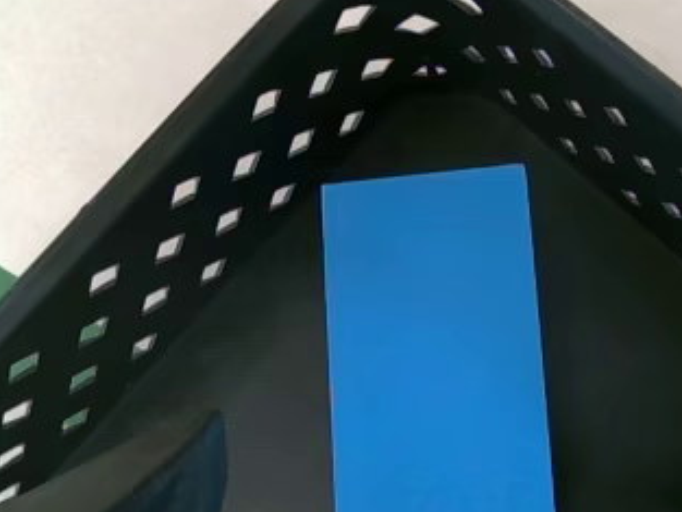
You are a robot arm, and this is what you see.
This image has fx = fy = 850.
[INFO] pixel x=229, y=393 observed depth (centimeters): 20
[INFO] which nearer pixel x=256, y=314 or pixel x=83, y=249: pixel x=83, y=249
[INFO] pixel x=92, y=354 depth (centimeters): 18
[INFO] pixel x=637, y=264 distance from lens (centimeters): 18
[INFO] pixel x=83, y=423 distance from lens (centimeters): 20
